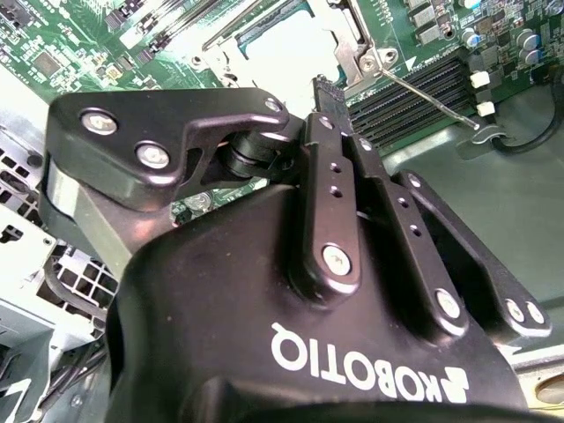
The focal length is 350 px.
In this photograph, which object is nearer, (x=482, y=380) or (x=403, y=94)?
(x=482, y=380)

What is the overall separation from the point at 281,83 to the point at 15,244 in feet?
0.542

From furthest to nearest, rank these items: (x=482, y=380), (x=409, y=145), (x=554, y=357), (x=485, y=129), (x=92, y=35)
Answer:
(x=409, y=145) > (x=485, y=129) > (x=92, y=35) > (x=554, y=357) > (x=482, y=380)

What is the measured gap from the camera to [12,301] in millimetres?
218

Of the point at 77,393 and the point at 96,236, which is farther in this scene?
the point at 77,393

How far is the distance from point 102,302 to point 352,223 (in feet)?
0.821

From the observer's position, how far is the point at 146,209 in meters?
0.072

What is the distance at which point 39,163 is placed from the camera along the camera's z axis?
25.9 cm

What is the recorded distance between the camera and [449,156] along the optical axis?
8.64 inches

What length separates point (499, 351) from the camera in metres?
0.074

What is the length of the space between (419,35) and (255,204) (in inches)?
6.37

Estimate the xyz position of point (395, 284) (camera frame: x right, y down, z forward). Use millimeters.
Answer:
(24, 16, 74)

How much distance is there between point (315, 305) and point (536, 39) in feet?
0.683

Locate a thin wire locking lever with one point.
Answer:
[428, 98]

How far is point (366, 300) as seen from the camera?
0.067 metres

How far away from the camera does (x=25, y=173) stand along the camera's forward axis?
25.0cm

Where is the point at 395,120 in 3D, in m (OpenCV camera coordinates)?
(0.072, -0.057, 0.220)

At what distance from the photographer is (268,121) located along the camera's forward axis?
0.101m
